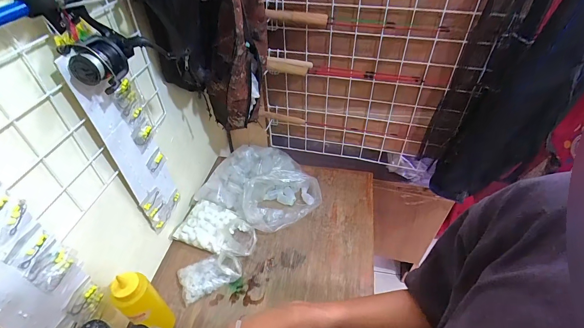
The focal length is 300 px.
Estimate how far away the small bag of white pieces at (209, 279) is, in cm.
69.2
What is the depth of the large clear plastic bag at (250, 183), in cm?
85.6
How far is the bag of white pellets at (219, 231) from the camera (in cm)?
77.1
